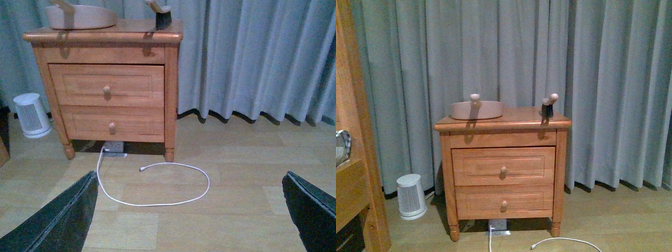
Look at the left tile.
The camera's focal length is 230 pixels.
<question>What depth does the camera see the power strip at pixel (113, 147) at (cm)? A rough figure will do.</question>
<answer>101 cm</answer>
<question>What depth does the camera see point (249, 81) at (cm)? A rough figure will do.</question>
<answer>100 cm</answer>
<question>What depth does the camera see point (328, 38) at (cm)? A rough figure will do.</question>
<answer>88 cm</answer>
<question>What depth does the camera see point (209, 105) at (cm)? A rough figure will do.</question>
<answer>113 cm</answer>
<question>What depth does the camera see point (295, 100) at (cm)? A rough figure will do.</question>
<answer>101 cm</answer>
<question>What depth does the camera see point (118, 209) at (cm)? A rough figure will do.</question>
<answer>75 cm</answer>
